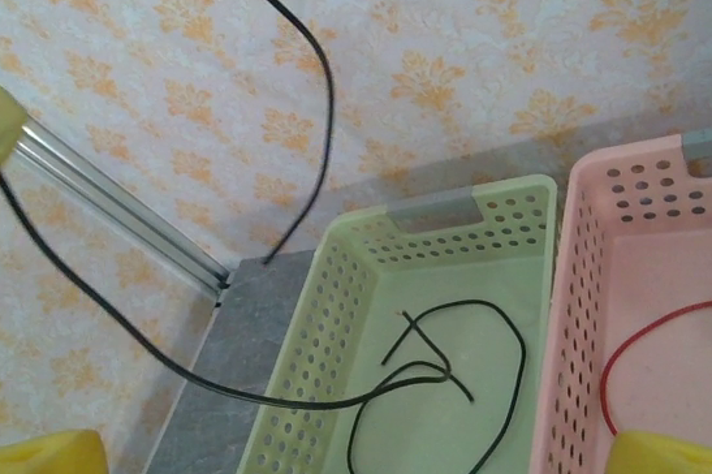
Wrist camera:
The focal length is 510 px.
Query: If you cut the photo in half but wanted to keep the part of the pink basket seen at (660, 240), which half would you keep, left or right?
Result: right
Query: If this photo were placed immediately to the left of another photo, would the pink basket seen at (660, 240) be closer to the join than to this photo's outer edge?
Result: yes
